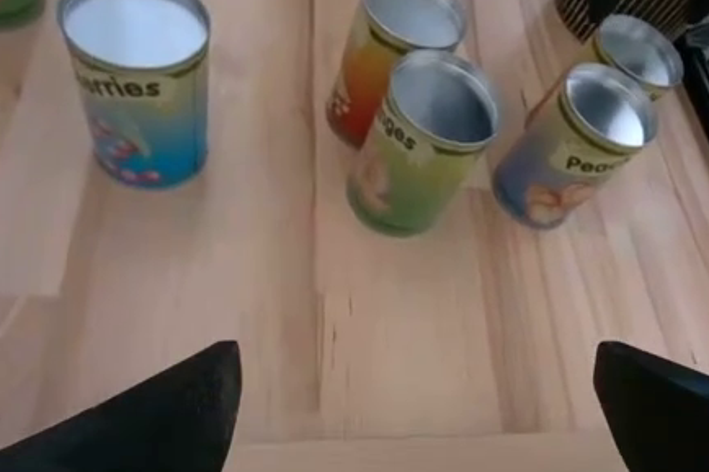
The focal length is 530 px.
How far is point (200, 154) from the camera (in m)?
0.32
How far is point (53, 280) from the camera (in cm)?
28.2
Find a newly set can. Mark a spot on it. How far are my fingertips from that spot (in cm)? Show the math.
Where the fingertips would meet: at (429, 361), depth ≈ 10.9 cm
Newly set can: at (582, 138), depth ≈ 32.1 cm
Forward = object depth − fingertip depth = 32.1 − 10.9 = 21.2 cm
Right of the fingertips ≈ 11.4 cm
Down from the fingertips ≈ -9.9 cm
Distance = √(forward² + right² + down²) = √(21.2² + 11.4² + (-9.9)²) = 26.0 cm
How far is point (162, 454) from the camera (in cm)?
7.4
